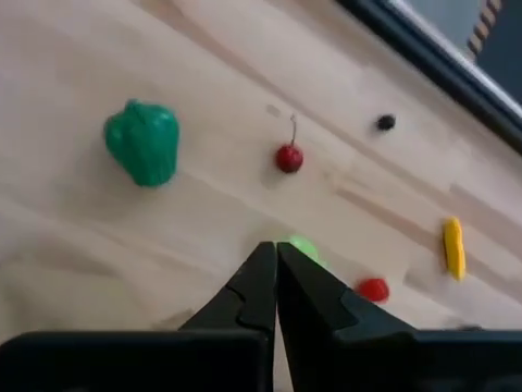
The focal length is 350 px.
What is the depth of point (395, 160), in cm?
33.2
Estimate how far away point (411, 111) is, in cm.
33.2
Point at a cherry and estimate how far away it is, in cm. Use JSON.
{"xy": [289, 158], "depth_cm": 28.4}
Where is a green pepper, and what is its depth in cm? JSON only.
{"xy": [144, 143], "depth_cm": 21.9}
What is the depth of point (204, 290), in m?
0.286
